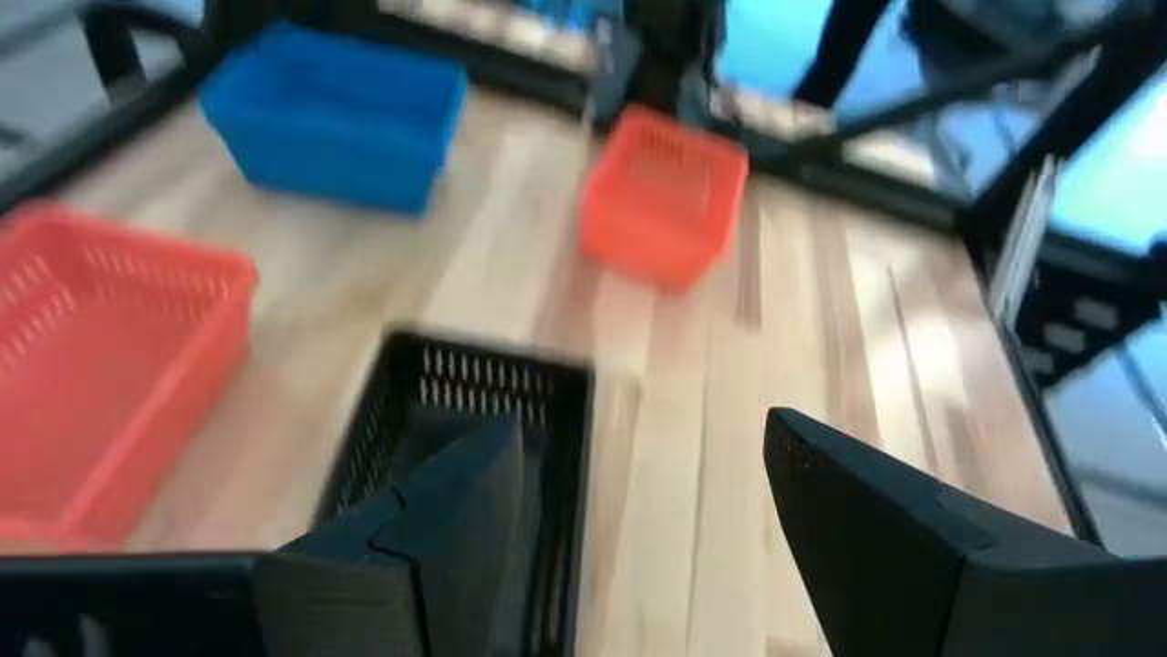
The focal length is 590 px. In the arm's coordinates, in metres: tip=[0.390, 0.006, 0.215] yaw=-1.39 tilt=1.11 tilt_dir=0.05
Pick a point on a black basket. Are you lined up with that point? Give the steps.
Black basket: pixel (440, 384)
Where the gripper would land if it went straight down: below the image
Offset right in the image ≈ -0.049 m
Offset up in the image ≈ 0.144 m
Image right, in the arm's axes = (cos(yaw), sin(yaw)) = (cos(-1.39), sin(-1.39)) = (0.180, -0.984)
Image up, in the arm's axes = (-sin(yaw), cos(yaw)) = (0.984, 0.180)
Move = offset right × image right + offset up × image up = -0.049 × (0.180, -0.984) + 0.144 × (0.984, 0.180) = (0.133, 0.074) m
New position = tip + move = (0.390, 0.006) + (0.133, 0.074) = (0.523, 0.080) m
Distance to move = √(0.133² + 0.074²) = 0.152 m
Lined up (within 0.02 m)? 0.152 ≥ 0.02, so no
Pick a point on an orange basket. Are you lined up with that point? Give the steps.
Orange basket: pixel (123, 300)
Where the gripper would land if it went straight down: below the image
Offset right in the image ≈ -0.230 m
Offset up in the image ≈ 0.176 m
Image right, in the arm's axes = (cos(yaw), sin(yaw)) = (cos(-1.39), sin(-1.39)) = (0.180, -0.984)
Image up, in the arm's axes = (-sin(yaw), cos(yaw)) = (0.984, 0.180)
Move = offset right × image right + offset up × image up = -0.230 × (0.180, -0.984) + 0.176 × (0.984, 0.180) = (0.132, 0.258) m
New position = tip + move = (0.390, 0.006) + (0.132, 0.258) = (0.522, 0.264) m
Distance to move = √(0.132² + 0.258²) = 0.290 m
Lined up (within 0.02 m)? 0.290 ≥ 0.02, so no
